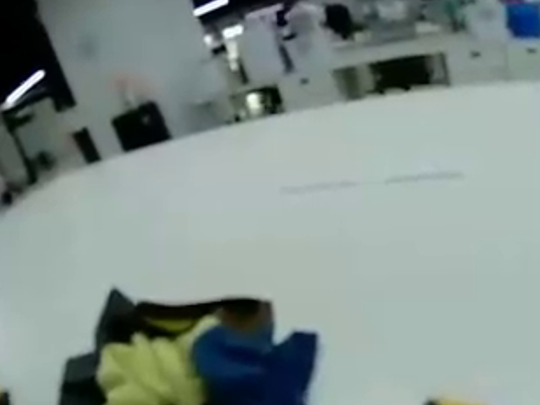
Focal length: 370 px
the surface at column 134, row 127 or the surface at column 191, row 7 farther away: The surface at column 191, row 7
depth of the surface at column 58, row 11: 2.67 metres
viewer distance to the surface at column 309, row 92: 2.45 metres
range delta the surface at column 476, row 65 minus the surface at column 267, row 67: -0.62 metres
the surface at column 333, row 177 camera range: 0.61 metres
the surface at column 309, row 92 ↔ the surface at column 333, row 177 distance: 1.99 metres
